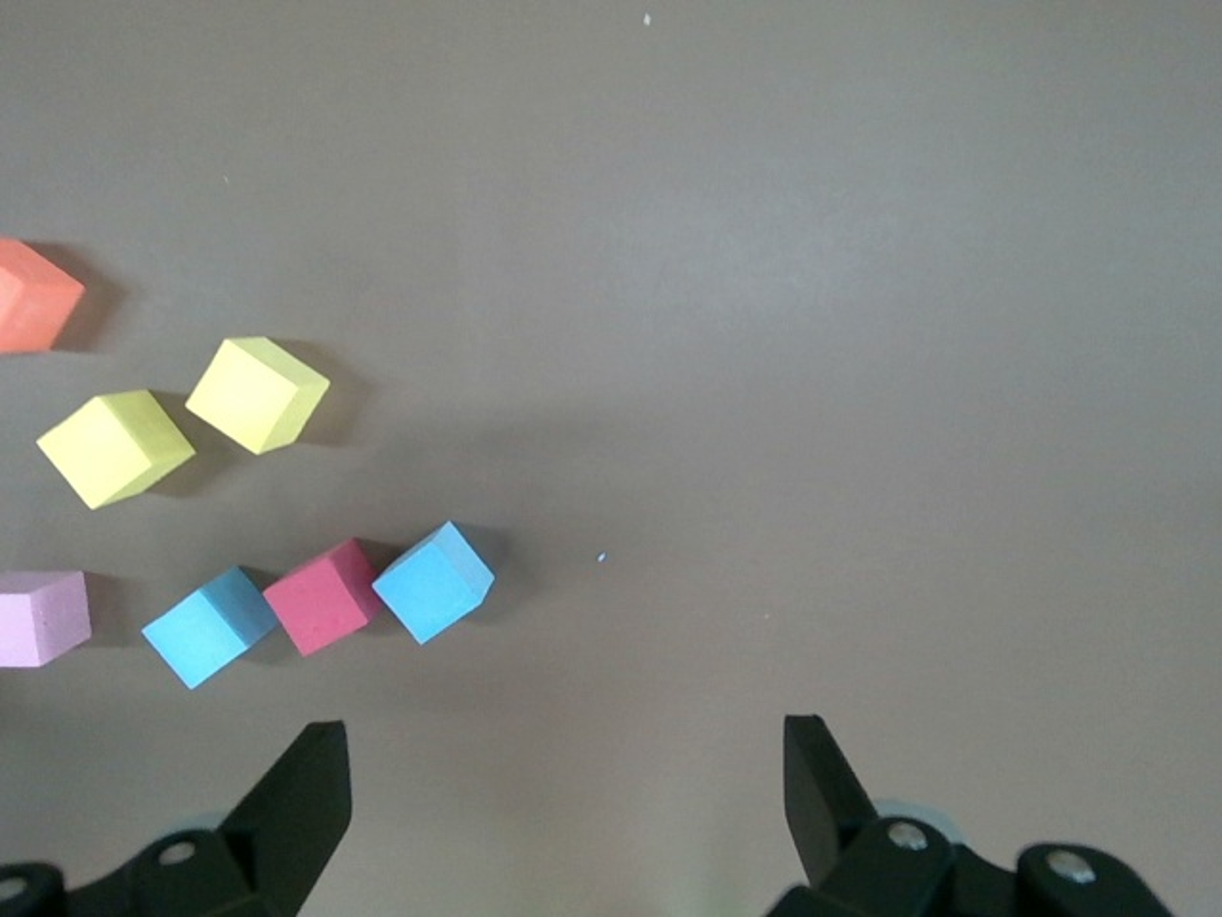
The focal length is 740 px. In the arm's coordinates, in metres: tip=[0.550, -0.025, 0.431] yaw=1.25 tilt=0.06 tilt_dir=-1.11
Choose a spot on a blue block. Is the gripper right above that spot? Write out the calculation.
Blue block: at (440, 581)
Where the gripper would land: (619, 450)
Error right in the picture ≈ -0.135 m
Error up in the picture ≈ -0.089 m
Picture right, in the arm's axes = (cos(yaw), sin(yaw)) = (cos(1.25), sin(1.25)) = (0.315, 0.949)
Picture up, in the arm's axes = (-sin(yaw), cos(yaw)) = (-0.949, 0.315)
Move = error right * picture right + error up * picture up = -0.135 * (0.315, 0.949) + (-0.089) * (-0.949, 0.315) = (0.042, -0.156) m
New position = tip + move = (0.550, -0.025) + (0.042, -0.156) = (0.592, -0.181) m
Length of the move = sqrt(0.042^2 + (-0.156)^2) = 0.162 m
Lined up (within 0.02 m)? 0.162 >= 0.02, so no
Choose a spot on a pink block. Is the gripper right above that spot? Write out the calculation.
Pink block: at (325, 600)
Where the gripper would land: (619, 450)
Error right in the picture ≈ -0.224 m
Error up in the picture ≈ -0.104 m
Picture right, in the arm's axes = (cos(yaw), sin(yaw)) = (cos(1.25), sin(1.25)) = (0.315, 0.949)
Picture up, in the arm's axes = (-sin(yaw), cos(yaw)) = (-0.949, 0.315)
Move = error right * picture right + error up * picture up = -0.224 * (0.315, 0.949) + (-0.104) * (-0.949, 0.315) = (0.028, -0.245) m
New position = tip + move = (0.550, -0.025) + (0.028, -0.245) = (0.578, -0.270) m
Length of the move = sqrt(0.028^2 + (-0.245)^2) = 0.247 m
Lined up (within 0.02 m)? 0.247 >= 0.02, so no
